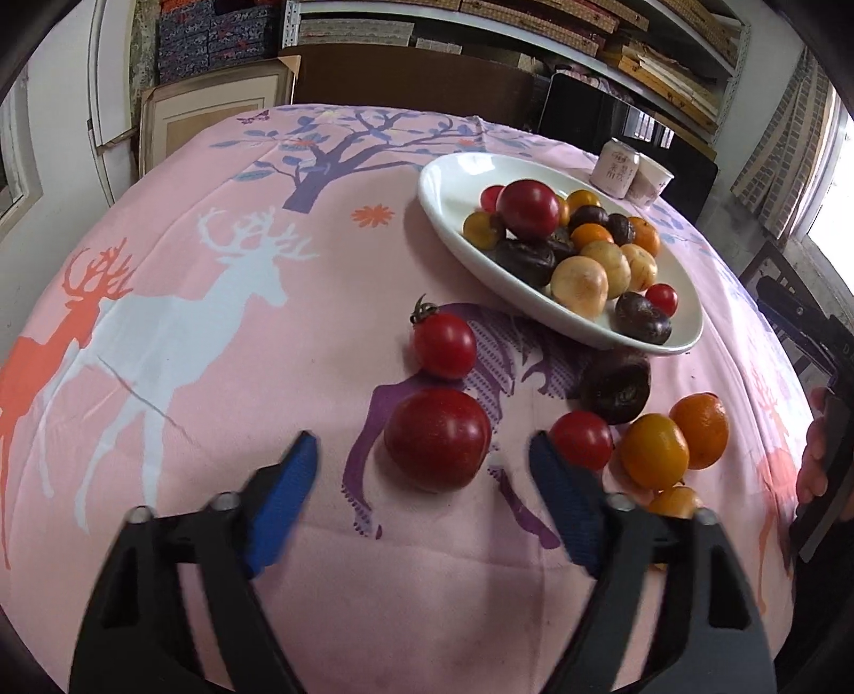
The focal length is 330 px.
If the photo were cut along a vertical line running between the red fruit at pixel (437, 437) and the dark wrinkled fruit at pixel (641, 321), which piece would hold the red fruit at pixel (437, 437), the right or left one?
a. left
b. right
a
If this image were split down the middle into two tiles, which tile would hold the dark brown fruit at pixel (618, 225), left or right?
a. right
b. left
a
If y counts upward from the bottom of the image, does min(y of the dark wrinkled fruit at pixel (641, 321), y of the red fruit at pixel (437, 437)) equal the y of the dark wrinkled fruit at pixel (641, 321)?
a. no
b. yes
a
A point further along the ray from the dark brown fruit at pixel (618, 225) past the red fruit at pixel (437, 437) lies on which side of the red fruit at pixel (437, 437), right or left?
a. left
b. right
a
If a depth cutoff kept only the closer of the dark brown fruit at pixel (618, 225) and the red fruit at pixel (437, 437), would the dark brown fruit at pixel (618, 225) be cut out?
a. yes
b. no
a
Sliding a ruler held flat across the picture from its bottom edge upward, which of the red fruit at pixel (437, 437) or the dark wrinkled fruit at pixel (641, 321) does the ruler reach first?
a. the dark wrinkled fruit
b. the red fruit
b
